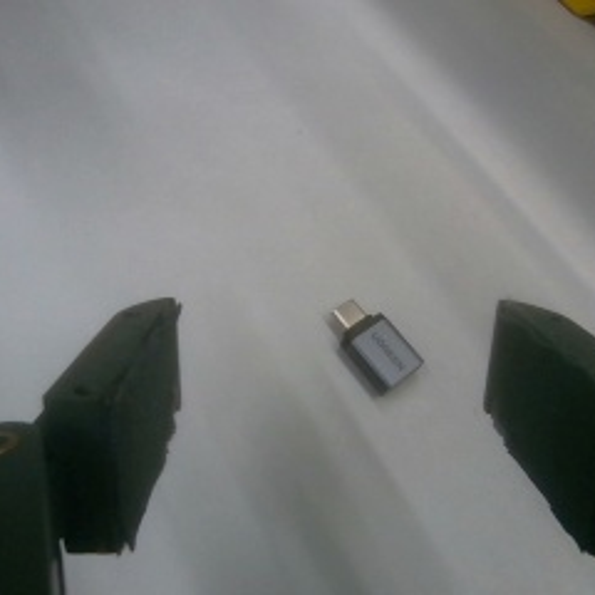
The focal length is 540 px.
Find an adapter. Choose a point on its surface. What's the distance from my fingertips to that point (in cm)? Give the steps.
Where the fingertips would meet: pixel (326, 338), depth ~ 11.2 cm
Adapter: pixel (375, 343), depth ~ 14.4 cm
Forward = object depth - fingertip depth = 14.4 - 11.2 = 3.2 cm
Right of the fingertips ~ 1.6 cm
Down from the fingertips ~ 0.4 cm
Straight-line distance = sqrt(forward**2 + right**2 + down**2) = sqrt(3.2**2 + 1.6**2 + 0.4**2) = 3.6 cm
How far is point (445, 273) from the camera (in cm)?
16.7
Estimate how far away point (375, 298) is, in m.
0.160
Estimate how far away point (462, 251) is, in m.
0.171
